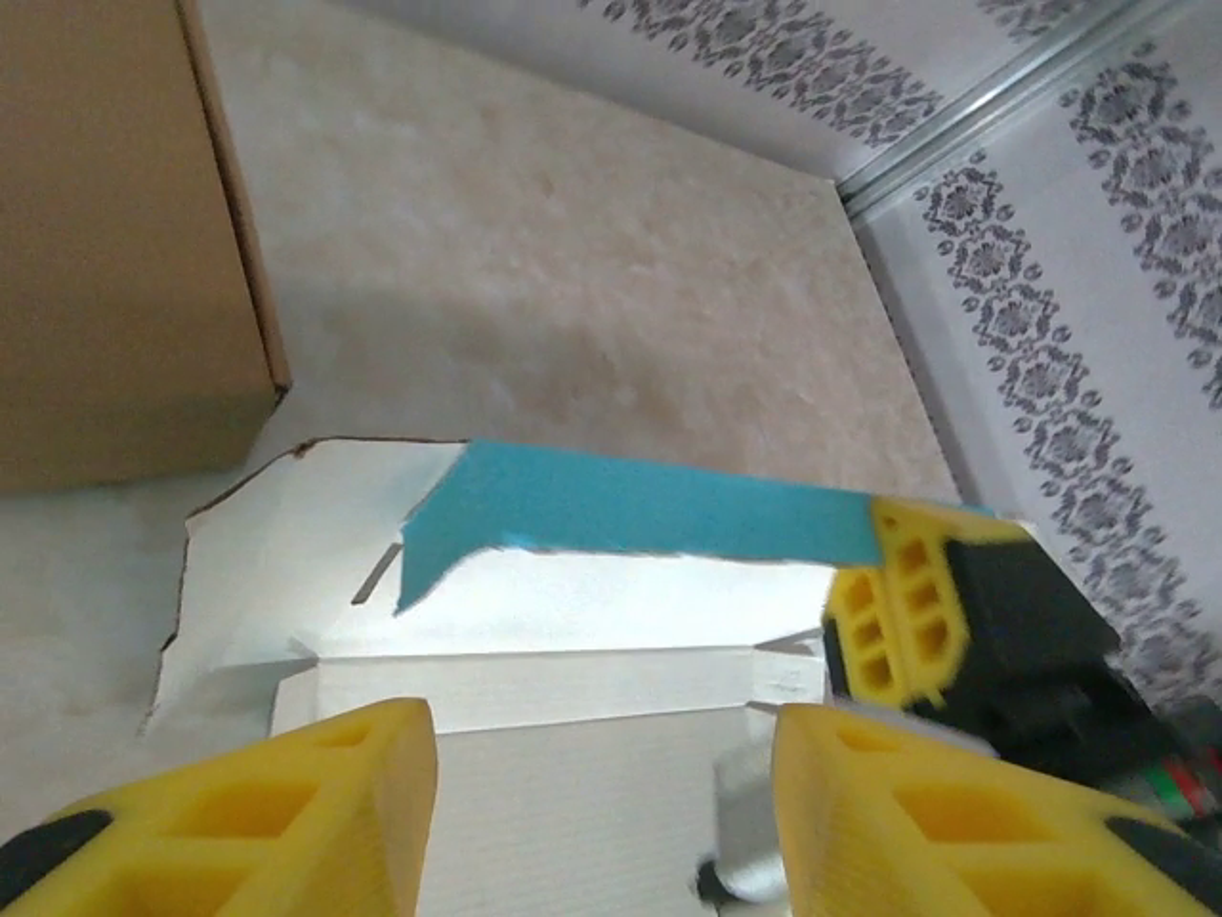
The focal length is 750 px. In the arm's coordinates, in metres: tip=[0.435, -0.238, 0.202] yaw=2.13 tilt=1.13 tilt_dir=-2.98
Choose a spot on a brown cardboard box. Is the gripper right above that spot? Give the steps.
Brown cardboard box: at (142, 358)
Going straight down, the gripper lands at: (208, 829)
Gap right in the image ~ -0.058 m
Gap up in the image ~ 0.108 m
Image right, in the arm's axes = (cos(yaw), sin(yaw)) = (cos(2.13), sin(2.13)) = (-0.531, 0.848)
Image up, in the arm's axes = (-sin(yaw), cos(yaw)) = (-0.848, -0.531)
Move = gap right * image right + gap up * image up = -0.058 * (-0.531, 0.848) + 0.108 * (-0.848, -0.531) = (-0.061, -0.107) m
New position = tip + move = (0.435, -0.238) + (-0.061, -0.107) = (0.374, -0.345) m
Length of the move = sqrt((-0.061)**2 + (-0.107)**2) = 0.123 m
Lined up (within 0.02 m)? 0.123 >= 0.02, so no
